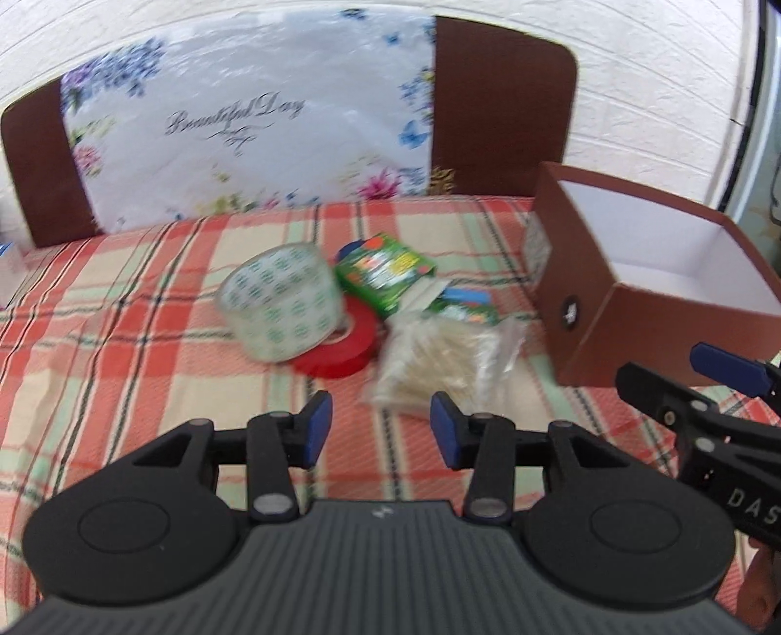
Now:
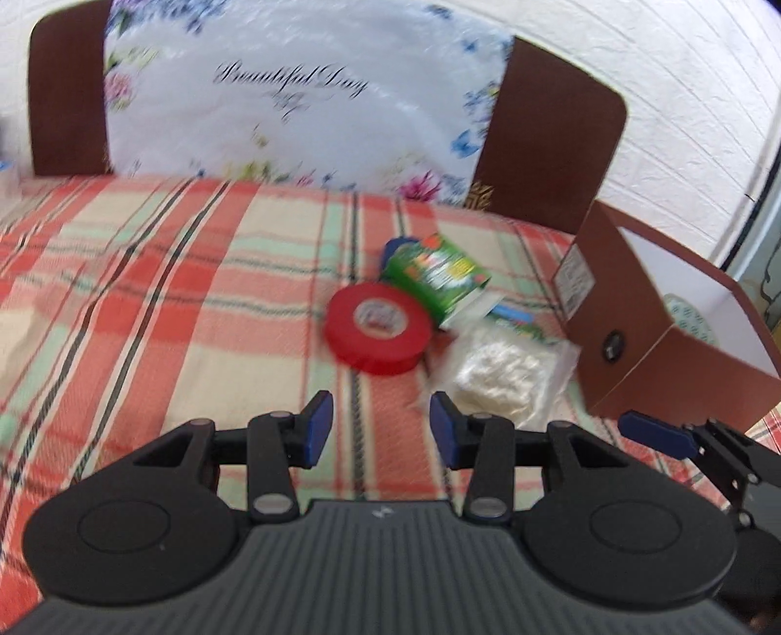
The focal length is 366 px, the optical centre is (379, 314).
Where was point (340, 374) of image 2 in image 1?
[296, 382]
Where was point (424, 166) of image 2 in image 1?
[379, 165]
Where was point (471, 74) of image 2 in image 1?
[401, 65]
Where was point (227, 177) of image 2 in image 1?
[202, 215]
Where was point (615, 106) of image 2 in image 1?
[562, 59]
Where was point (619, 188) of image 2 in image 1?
[590, 140]
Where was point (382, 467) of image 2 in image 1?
[333, 460]
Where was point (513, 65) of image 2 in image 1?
[442, 45]
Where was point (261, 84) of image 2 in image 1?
[208, 126]
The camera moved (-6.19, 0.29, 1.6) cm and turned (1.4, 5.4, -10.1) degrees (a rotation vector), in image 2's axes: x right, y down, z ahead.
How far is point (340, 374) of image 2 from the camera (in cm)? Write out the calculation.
Same point in image 1: (296, 382)
Lens distortion: small
Without the rotation = (296, 382) rotated by (-1.4, -5.4, 10.1) degrees = (247, 374)
Shift in x = 247 - 340 = -93 px
Pixels from centre = 247 - 379 = -132 px
Depth = (focal length * move right - pixels from centre * move ahead) / shift = (366 * (-6.19) - (-132) * 1.6) / (-93) = (-2265.54 - (-211.2)) / (-93) = -2054.34 / (-93) = 22.1 cm
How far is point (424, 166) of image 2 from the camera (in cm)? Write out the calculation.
Same point in image 1: (379, 165)
Lens distortion: too large to triangulate
Depth ≈ 40.5 cm
